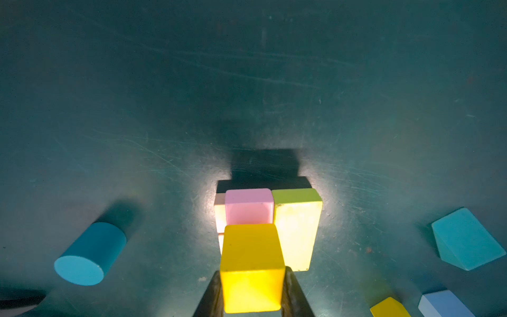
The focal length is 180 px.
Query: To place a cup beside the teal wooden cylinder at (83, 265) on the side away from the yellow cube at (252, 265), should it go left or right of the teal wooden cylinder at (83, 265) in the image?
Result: left
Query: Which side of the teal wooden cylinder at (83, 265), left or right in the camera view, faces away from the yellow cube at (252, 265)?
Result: left
